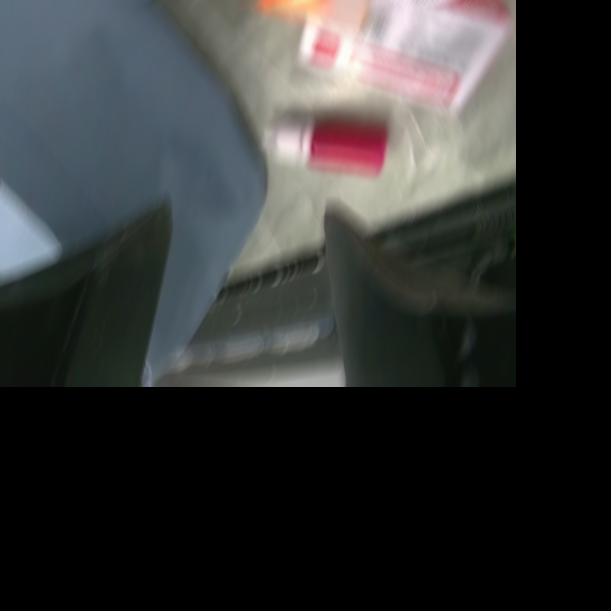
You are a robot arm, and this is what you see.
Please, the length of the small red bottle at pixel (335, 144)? 2.3 in
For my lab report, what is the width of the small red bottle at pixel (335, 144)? 0.8 in
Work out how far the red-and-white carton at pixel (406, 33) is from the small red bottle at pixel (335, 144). 2.3 in
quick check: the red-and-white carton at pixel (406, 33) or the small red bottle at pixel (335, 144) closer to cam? the red-and-white carton
